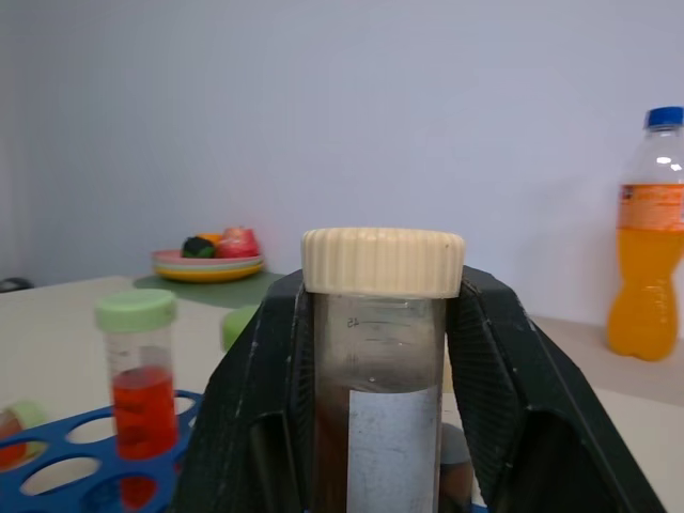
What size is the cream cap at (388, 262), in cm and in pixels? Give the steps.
Actual size: about 3.1 cm
Edge pixels: (302, 259), (461, 265)
Size in the image = sqrt((461 - 302)^2 + (265 - 259)^2) = 159 px
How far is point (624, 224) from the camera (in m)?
0.421
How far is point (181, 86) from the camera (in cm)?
84.6
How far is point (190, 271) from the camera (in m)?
0.689
